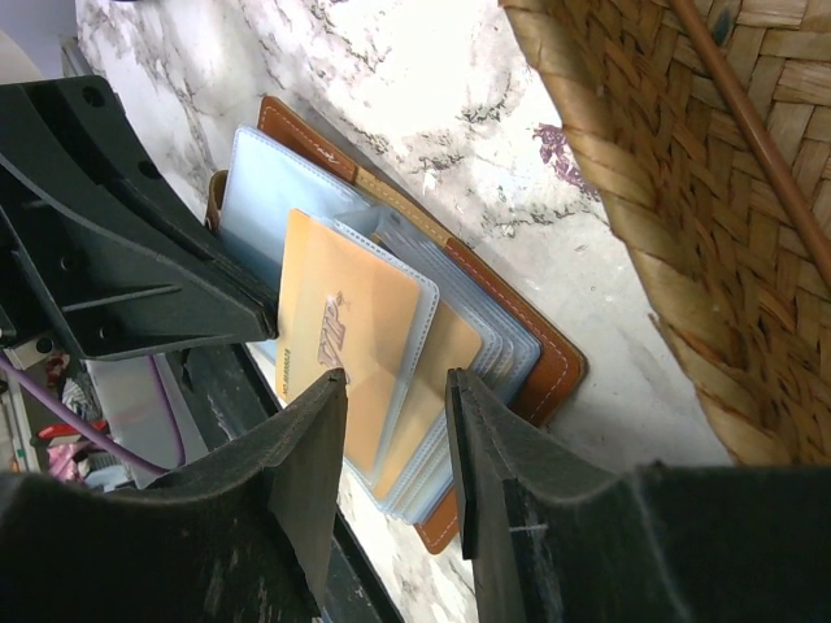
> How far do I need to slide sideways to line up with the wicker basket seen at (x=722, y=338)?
37mm to the right.
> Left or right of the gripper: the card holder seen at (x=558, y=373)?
Right.
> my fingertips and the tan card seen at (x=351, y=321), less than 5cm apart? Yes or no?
Yes.
